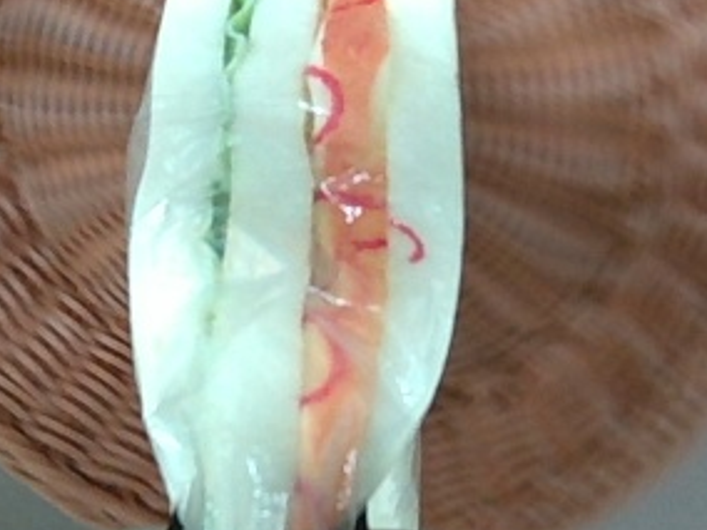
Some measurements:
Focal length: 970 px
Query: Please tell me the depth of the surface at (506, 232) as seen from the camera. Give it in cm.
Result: 30.8 centimeters
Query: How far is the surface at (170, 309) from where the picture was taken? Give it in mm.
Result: 139 millimeters
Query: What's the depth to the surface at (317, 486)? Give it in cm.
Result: 13.1 centimeters
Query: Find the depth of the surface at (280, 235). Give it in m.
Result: 0.141 meters
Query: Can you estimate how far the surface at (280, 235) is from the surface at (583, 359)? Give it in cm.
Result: 18.4 centimeters
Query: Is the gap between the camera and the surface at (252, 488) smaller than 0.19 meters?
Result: yes
